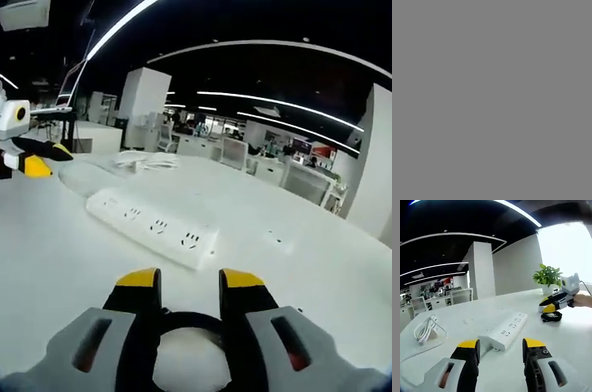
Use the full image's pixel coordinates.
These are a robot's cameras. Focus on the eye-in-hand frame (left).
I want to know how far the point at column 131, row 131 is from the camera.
4233 mm
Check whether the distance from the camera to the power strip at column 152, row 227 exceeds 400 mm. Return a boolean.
False
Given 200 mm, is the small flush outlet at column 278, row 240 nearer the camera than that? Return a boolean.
False
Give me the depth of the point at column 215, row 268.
213 mm
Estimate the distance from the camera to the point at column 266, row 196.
605 mm
